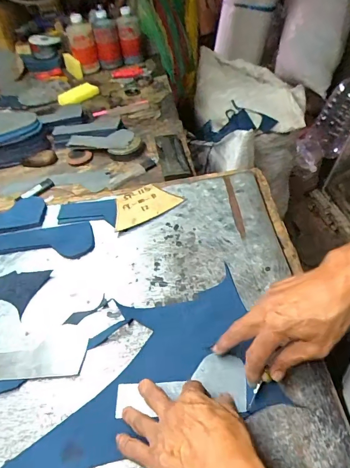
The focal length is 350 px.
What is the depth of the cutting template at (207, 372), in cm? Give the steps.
Endpoints: (118, 388), (246, 381)
Real size ≈ 14.6 cm
Size in the image = √((246 − 118)² + (388 − 381)²) = 128 px
Distance = focal length × real size ÷ size in the image = 350 × 14.6 ÷ 128 = 39.9 cm
